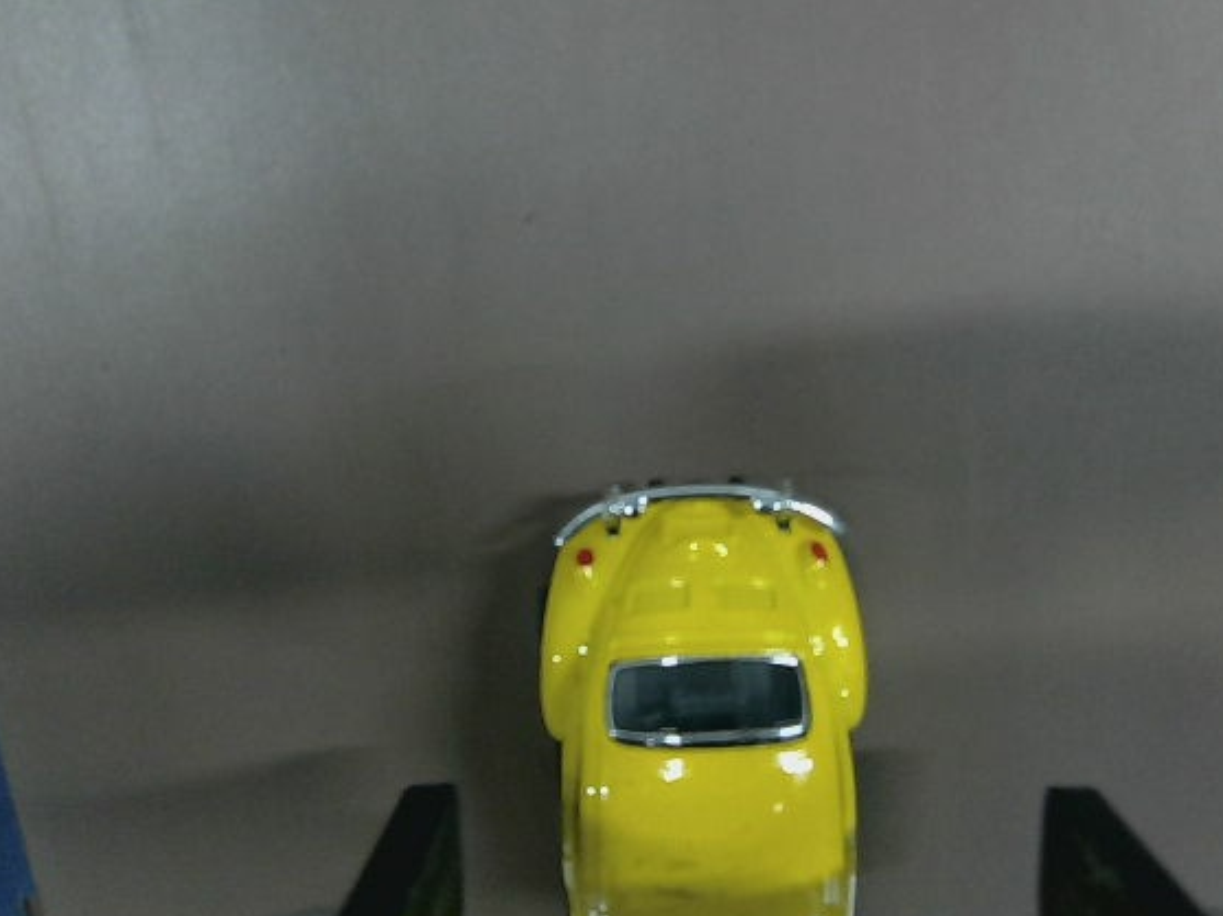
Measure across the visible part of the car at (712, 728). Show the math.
Real size ~ 4.1 cm
Opposite edges: (546, 728), (853, 728)
Size in pixels = 853 - 546 = 307 px
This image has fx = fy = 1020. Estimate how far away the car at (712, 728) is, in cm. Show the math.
Depth = focal length * real size / size in pixels = 1020 * 4.1 / 307 = 13.6 cm
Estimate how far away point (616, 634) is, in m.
0.13
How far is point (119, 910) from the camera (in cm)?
17.6
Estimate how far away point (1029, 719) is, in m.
0.17
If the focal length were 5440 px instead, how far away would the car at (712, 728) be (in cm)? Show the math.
Depth = focal length * real size / size in pixels = 5440 * 4.1 / 307 = 72.7 cm
